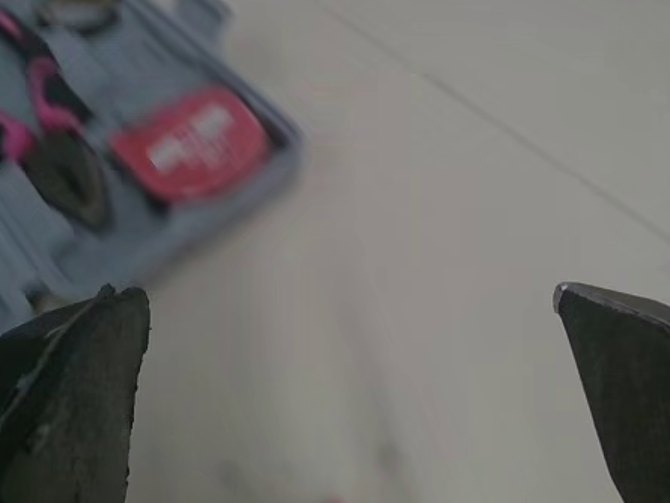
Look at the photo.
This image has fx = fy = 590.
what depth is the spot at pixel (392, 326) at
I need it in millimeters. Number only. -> 219
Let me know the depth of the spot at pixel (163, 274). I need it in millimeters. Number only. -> 234
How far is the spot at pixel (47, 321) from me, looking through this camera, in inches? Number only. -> 3.0
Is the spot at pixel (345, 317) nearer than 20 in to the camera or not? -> yes
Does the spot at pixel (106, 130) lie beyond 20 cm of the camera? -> yes
